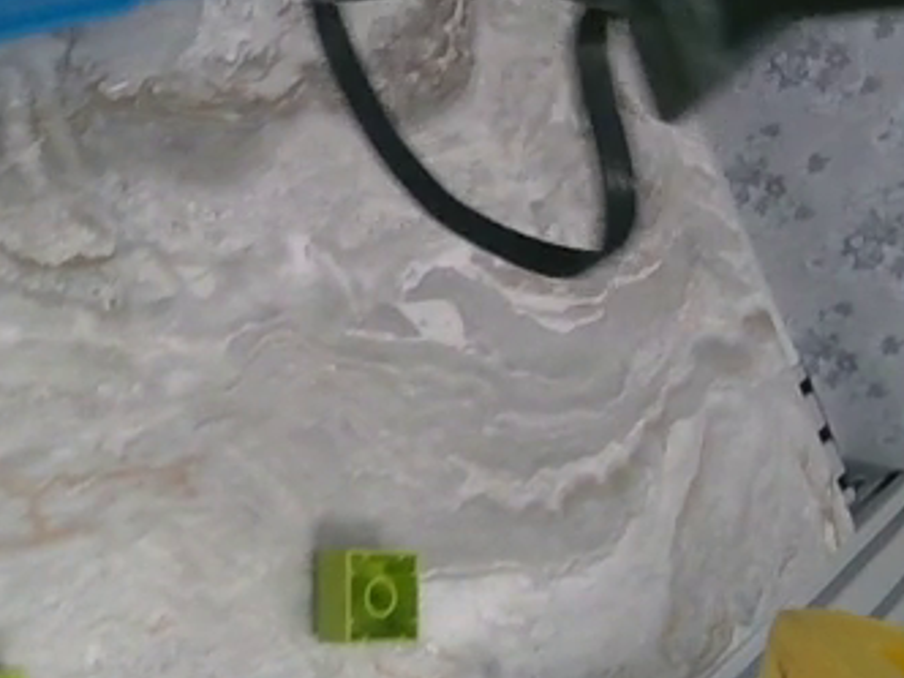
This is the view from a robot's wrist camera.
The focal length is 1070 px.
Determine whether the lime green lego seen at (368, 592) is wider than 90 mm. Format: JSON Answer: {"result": false}
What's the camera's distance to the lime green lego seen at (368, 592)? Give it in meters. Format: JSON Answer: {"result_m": 0.380}
